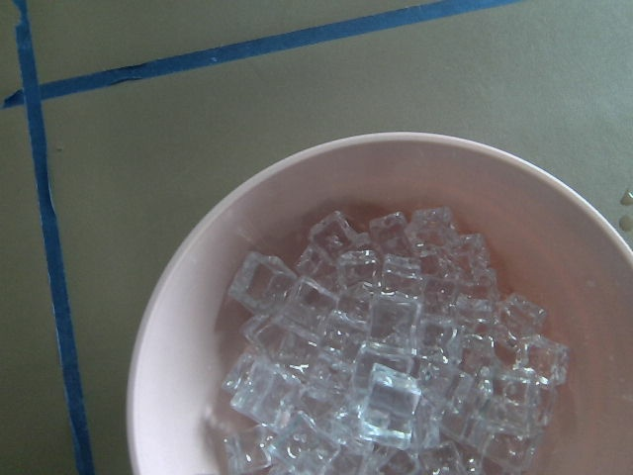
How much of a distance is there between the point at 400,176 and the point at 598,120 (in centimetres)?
15.8

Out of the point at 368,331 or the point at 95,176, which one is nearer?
the point at 368,331

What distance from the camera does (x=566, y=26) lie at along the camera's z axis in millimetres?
278

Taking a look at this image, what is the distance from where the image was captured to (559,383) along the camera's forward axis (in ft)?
0.71

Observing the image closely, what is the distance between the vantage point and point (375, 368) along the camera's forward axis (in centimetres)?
21.2

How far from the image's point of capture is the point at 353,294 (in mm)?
227

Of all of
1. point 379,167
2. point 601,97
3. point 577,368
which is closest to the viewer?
point 379,167

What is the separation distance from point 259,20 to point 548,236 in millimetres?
208

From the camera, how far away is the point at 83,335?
27.1 centimetres

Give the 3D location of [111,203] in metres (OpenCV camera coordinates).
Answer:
(-0.124, -0.020, 0.276)

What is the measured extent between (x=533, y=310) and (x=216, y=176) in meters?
0.19

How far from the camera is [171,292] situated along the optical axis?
0.18m

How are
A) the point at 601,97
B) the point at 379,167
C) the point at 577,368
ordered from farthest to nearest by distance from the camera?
the point at 601,97 > the point at 577,368 > the point at 379,167

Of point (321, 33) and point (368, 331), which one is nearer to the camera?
point (368, 331)

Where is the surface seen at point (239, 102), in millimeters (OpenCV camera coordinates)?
(-47, -81, 279)

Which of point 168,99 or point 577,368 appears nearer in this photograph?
point 577,368

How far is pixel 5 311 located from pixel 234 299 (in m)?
0.15

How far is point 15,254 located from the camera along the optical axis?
275mm

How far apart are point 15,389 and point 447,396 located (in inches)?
9.71

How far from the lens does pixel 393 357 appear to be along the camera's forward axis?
0.22 m

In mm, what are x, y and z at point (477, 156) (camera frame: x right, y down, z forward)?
(61, -30, 175)

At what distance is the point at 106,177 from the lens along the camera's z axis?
277 mm

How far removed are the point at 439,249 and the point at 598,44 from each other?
0.17 metres
